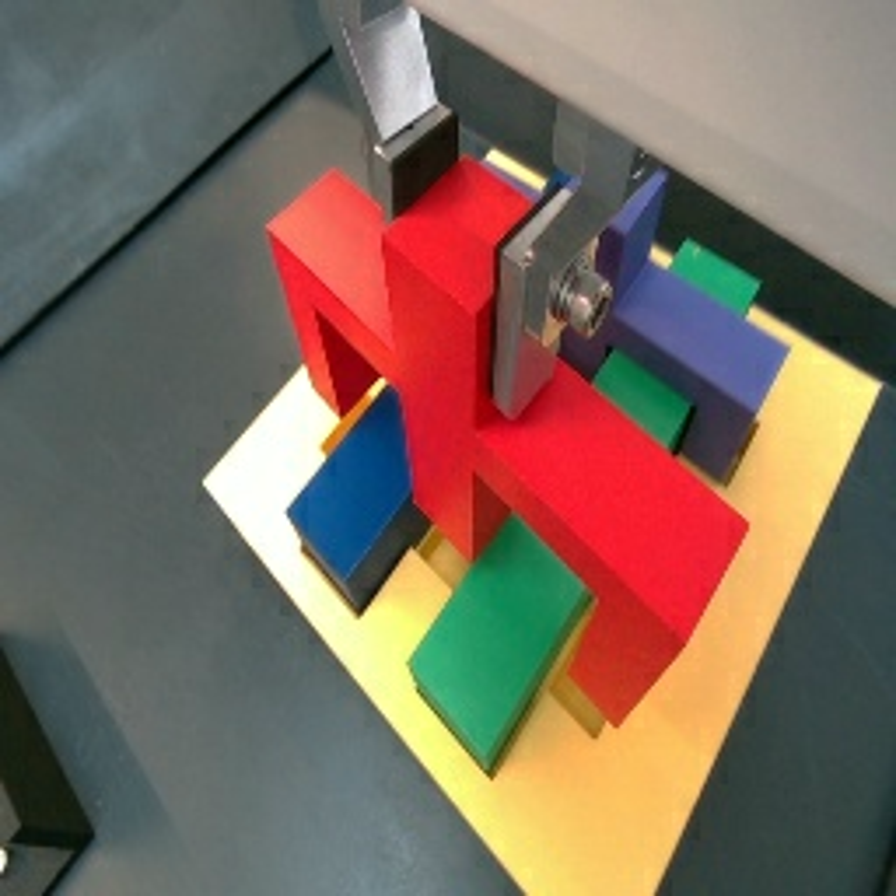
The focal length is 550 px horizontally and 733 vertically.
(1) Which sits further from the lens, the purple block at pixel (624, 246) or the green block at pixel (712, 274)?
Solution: The green block, it's more distant.
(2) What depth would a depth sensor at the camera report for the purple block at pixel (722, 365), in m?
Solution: It's roughly 0.212 m from the lens.
